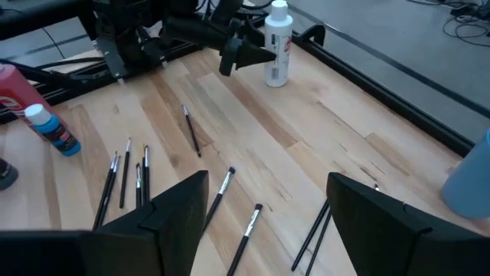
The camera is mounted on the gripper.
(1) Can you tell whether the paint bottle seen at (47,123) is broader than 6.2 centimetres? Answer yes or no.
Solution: No
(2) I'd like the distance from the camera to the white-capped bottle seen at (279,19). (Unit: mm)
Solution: 436 millimetres
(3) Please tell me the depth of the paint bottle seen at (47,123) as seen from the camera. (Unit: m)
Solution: 0.390 metres
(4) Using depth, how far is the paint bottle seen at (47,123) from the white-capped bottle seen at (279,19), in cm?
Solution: 42.0 centimetres
